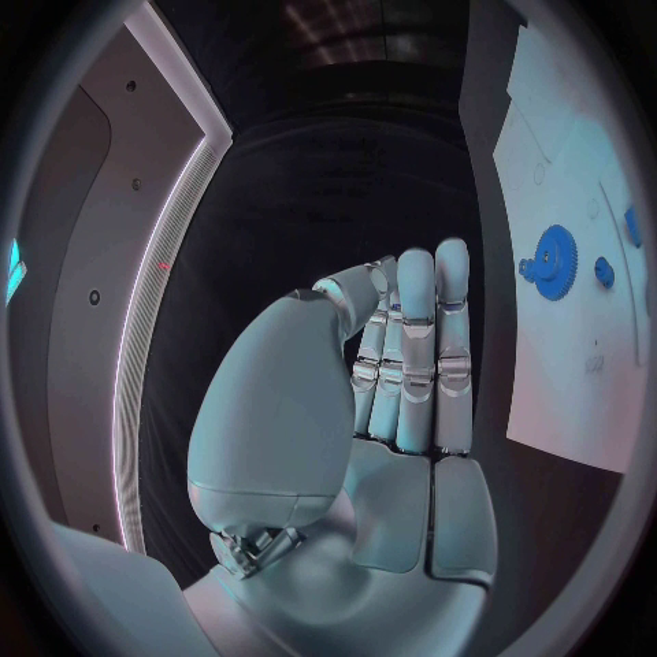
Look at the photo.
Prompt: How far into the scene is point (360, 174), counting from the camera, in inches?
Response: Roughly 29.0 inches

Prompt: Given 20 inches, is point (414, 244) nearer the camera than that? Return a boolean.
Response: False

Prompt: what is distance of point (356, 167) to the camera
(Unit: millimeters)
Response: Roughly 752 millimeters

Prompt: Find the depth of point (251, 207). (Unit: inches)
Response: Roughly 34.4 inches

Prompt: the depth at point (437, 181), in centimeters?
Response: Roughly 64.4 centimeters

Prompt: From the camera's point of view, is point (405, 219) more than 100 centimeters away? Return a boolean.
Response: False

